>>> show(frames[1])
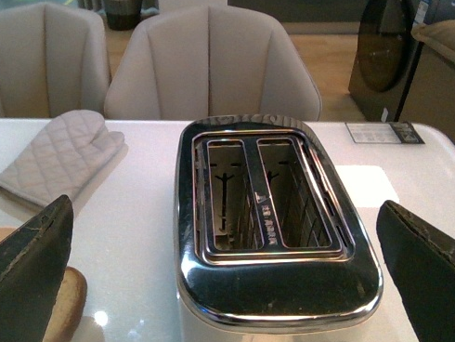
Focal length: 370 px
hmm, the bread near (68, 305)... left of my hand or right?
Left, that's it.

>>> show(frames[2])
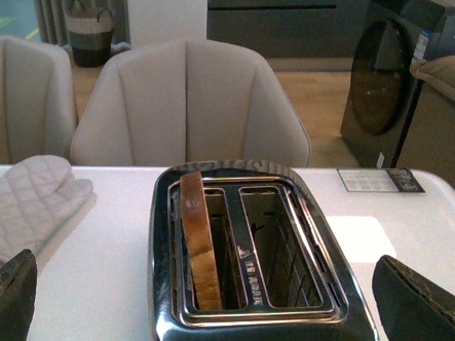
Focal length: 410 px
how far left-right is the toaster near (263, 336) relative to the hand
5.1 cm right, roughly.

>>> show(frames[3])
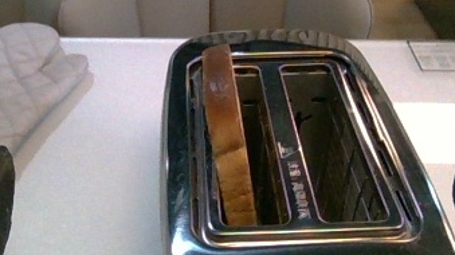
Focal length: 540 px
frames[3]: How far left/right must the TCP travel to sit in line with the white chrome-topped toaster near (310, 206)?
Close to 5.7 cm right.

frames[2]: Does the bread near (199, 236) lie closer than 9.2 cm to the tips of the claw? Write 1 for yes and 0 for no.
0

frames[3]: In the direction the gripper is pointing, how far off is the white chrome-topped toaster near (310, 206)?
About 13.1 cm, forward only.

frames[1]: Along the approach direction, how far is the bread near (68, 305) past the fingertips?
15.7 cm more.

